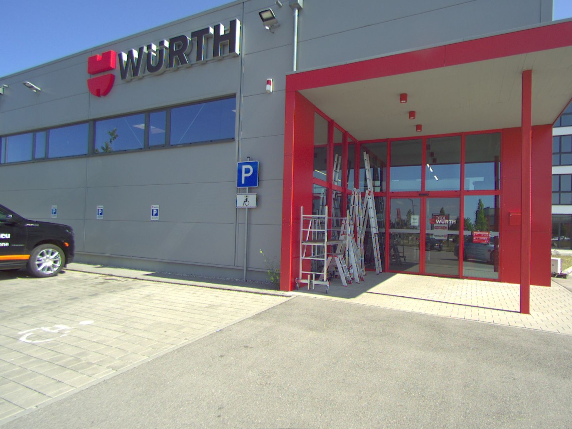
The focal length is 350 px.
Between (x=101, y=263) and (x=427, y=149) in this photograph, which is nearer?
(x=101, y=263)

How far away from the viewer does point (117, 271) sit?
30.3ft

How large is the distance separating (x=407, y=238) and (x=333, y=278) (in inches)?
213

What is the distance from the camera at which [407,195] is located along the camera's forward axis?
1069cm

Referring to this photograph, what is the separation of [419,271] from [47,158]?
1291cm

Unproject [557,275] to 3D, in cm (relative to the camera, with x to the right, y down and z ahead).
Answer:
(817, 176, 1051)

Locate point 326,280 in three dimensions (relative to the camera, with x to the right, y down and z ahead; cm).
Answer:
(99, 153, 848)

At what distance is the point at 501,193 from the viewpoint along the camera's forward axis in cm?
942

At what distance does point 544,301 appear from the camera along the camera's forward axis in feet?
22.0

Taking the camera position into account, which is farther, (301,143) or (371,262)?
(371,262)

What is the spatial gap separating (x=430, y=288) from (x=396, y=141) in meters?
5.31

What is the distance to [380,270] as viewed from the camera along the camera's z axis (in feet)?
34.8

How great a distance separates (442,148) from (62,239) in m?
12.1

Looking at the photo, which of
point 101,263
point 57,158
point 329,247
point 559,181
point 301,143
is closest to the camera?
point 301,143

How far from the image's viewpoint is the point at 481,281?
9.06 meters

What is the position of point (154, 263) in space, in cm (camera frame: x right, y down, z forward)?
(-371, 133, 993)

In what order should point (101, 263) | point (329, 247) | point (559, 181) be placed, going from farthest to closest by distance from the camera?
point (559, 181) → point (101, 263) → point (329, 247)

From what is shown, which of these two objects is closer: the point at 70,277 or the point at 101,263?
the point at 70,277

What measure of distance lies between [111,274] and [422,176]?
29.6ft

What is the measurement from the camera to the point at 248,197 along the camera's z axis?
27.4 feet

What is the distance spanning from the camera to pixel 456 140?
33.7 ft

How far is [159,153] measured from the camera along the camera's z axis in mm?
9824

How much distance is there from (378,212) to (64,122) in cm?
1109
